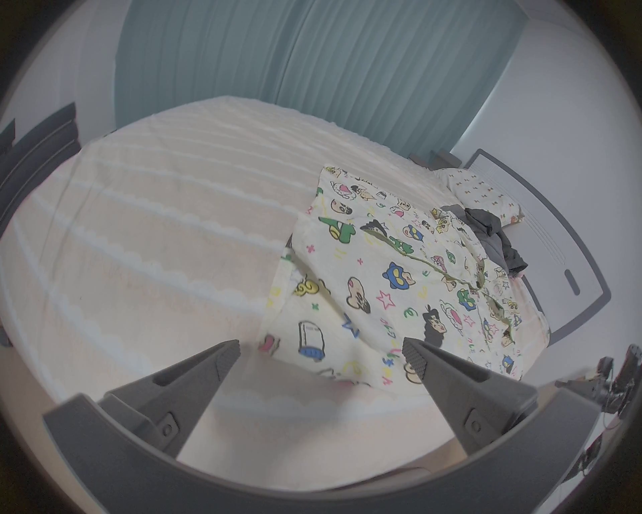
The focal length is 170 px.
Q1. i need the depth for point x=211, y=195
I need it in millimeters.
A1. 212mm

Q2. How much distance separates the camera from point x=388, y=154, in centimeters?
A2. 89.7cm

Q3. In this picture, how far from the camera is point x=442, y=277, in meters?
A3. 0.268m

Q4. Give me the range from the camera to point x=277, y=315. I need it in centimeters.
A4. 14.5cm

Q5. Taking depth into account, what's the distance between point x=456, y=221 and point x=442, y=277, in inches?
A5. 14.4in

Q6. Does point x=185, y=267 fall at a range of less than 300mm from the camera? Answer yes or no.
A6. yes

